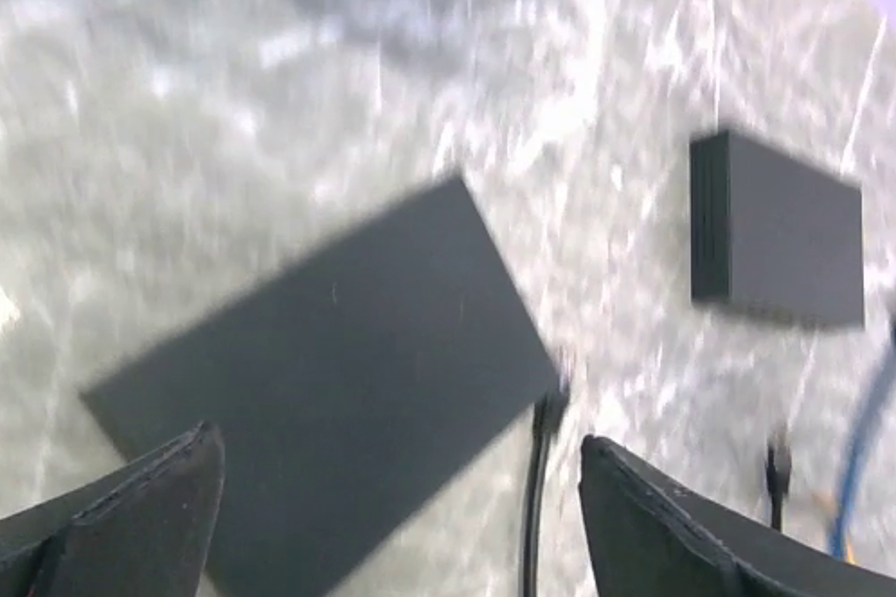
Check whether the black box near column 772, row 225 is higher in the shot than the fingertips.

Yes

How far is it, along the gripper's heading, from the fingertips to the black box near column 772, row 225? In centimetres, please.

24.4 cm

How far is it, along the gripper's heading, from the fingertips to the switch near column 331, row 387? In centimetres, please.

6.4 cm

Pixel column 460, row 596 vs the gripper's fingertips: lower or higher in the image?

Lower

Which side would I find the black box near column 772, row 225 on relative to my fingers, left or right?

Right

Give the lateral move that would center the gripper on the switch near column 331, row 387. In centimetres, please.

Left by 2.7 cm

